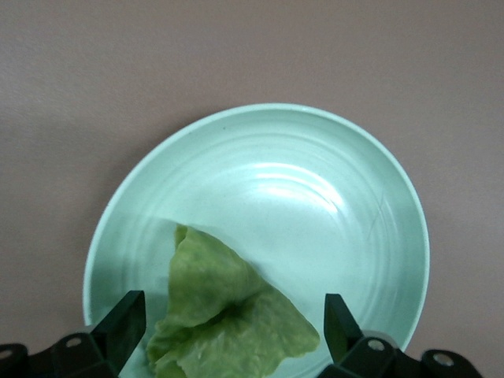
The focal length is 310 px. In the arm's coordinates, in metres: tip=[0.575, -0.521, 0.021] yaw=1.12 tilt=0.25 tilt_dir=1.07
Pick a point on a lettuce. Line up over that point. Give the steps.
Lettuce: pixel (229, 316)
Where the gripper would land: (235, 307)
Error right in the picture ≈ -0.004 m
Error up in the picture ≈ -0.001 m
Picture right, in the arm's axes = (cos(yaw), sin(yaw)) = (cos(1.12), sin(1.12)) = (0.436, 0.900)
Picture up, in the arm's axes = (-sin(yaw), cos(yaw)) = (-0.900, 0.436)
Move = error right × picture right + error up × picture up = -0.004 × (0.436, 0.900) + (-0.001) × (-0.900, 0.436) = (-0.001, -0.004) m
New position = tip + move = (0.575, -0.521) + (-0.001, -0.004) = (0.574, -0.525) m
Length of the move = √((-0.001)² + (-0.004)²) = 0.004 m
Already lined up (within 0.02 m)? 0.004 < 0.02, so yes
